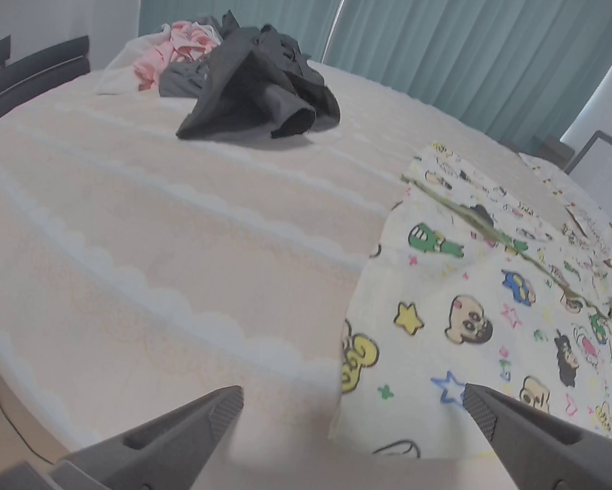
how much deeper in the frame is the surface at x=411, y=131 than the surface at x=438, y=159
[centimetres]
Answer:
approximately 11.5 cm
Depth estimate for the surface at x=269, y=65, please. [centimetres]
Answer:
approximately 23.4 cm
Let me know the depth of the surface at x=452, y=167. [centimetres]
Answer:
approximately 34.4 cm
Which sits closer to the camera, the surface at x=380, y=400 or the surface at x=346, y=122, in this frame?
Answer:
the surface at x=380, y=400
